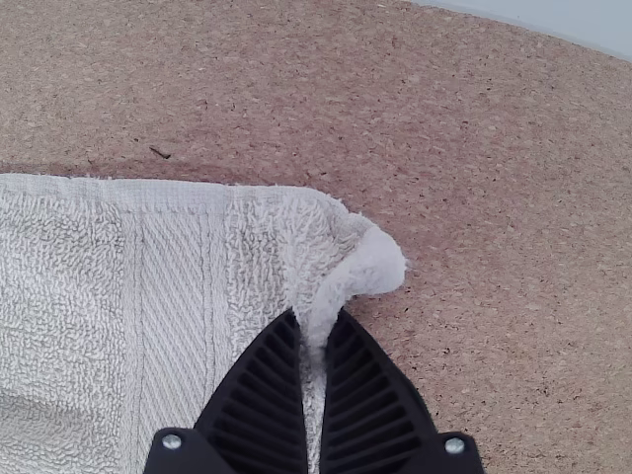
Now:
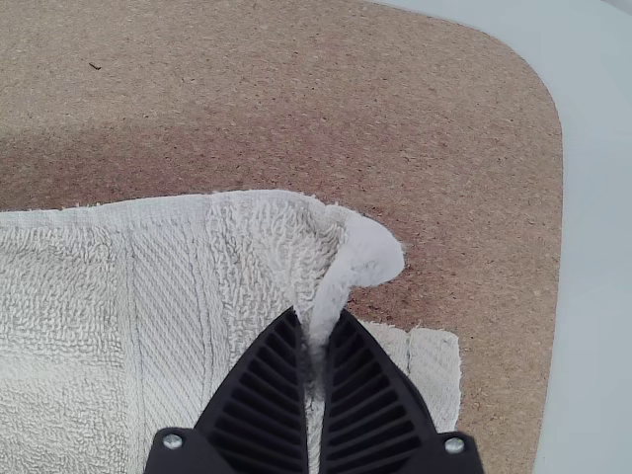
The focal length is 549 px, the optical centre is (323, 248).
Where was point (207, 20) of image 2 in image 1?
[327, 65]
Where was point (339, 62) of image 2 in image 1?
[522, 135]
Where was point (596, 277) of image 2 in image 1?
out of view
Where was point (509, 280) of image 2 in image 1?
out of view
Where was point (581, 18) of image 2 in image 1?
out of view
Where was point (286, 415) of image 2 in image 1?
on the gripper
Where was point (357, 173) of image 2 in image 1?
[553, 300]
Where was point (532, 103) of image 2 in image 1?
out of view
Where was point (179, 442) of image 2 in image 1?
on the gripper
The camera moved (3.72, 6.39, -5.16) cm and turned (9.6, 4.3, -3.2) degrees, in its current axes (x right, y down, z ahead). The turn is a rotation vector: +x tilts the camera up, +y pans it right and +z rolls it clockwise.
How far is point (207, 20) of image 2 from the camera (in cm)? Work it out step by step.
Match in image 1: (327, 65)
Lens distortion: too large to triangulate
Estimated depth ≈ 18.8 cm
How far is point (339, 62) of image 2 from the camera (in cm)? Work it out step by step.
Match in image 1: (522, 135)
Lens distortion: too large to triangulate
Estimated depth ≈ 19.0 cm
